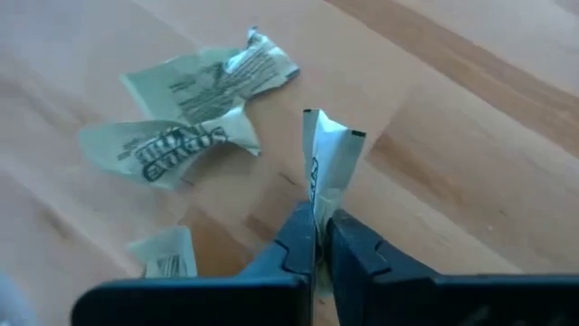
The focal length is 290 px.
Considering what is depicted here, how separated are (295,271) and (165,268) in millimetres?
72

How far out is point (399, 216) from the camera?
0.108 metres

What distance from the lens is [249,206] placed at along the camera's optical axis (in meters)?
0.113

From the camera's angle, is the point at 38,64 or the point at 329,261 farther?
the point at 38,64

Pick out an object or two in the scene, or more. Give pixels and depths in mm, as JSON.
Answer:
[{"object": "packet", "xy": [330, 163], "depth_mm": 93}]

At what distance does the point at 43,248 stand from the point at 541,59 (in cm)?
20.7

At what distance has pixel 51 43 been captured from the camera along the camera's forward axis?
0.402ft

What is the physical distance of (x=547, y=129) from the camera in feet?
0.345

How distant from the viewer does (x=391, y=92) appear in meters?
0.110

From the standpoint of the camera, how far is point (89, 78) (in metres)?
0.120

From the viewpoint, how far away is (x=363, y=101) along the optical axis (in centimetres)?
11.1

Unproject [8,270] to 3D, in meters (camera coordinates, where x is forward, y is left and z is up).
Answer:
(0.120, 0.117, -0.044)

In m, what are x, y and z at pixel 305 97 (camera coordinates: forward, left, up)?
(0.113, -0.005, 0.026)

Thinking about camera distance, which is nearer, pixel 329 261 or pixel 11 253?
pixel 329 261

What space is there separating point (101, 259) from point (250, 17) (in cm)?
11.4

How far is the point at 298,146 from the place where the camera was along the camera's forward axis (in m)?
0.112
